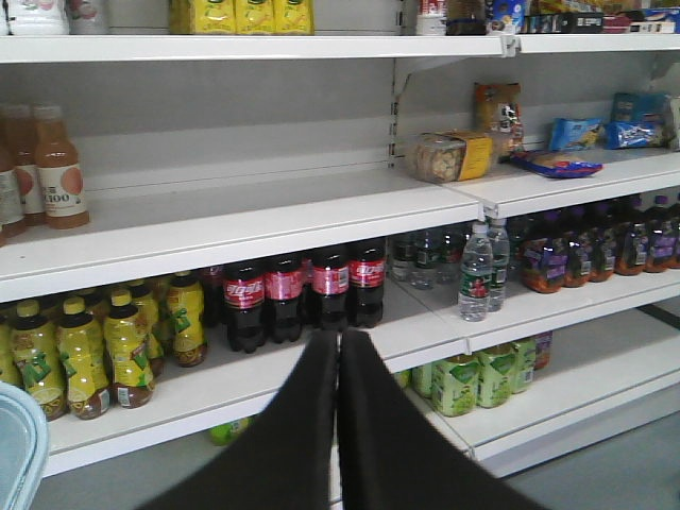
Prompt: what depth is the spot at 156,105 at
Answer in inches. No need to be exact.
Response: Relative to the camera, the spot at 156,105 sits at a depth of 40 inches.

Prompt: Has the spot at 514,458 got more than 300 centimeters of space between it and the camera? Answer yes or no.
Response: no

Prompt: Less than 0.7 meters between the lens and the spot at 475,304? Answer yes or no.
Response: no

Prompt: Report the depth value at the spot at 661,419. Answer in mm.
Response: The spot at 661,419 sits 1491 millimeters from the camera.

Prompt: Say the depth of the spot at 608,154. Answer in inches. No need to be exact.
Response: The distance between the lens and the spot at 608,154 is 53 inches.

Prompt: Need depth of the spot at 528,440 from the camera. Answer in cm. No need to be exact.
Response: The depth of the spot at 528,440 is 123 centimeters.

